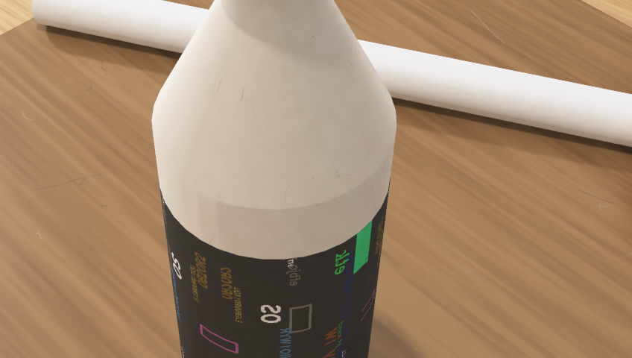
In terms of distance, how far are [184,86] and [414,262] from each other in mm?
205

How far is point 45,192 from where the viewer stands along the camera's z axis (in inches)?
18.33

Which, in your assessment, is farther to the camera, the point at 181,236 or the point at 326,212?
the point at 181,236

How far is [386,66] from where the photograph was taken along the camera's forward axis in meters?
0.496

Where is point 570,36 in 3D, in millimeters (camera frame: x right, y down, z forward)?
(140, -78, 552)

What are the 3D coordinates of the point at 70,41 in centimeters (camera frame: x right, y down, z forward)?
(-13.1, -7.3, 53.7)

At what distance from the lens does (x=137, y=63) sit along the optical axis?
0.527 m

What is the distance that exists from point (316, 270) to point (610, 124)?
24.4cm

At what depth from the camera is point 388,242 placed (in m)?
0.452

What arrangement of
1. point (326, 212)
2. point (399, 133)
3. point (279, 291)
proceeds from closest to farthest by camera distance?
1. point (326, 212)
2. point (279, 291)
3. point (399, 133)

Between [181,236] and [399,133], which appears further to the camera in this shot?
[399,133]

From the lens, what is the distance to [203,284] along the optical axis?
0.983ft

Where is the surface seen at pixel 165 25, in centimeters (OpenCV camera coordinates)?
(-7.7, -7.8, 51.5)

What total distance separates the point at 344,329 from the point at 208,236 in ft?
0.214

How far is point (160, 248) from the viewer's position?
0.446 metres

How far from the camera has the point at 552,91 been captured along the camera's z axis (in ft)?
1.591

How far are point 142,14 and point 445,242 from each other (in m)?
0.196

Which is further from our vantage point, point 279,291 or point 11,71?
point 11,71

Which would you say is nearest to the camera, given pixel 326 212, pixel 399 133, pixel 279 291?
pixel 326 212

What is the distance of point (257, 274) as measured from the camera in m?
0.285

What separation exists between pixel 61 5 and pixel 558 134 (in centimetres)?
26.3

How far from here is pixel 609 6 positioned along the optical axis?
1.882 feet

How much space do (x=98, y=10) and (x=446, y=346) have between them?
0.825 ft
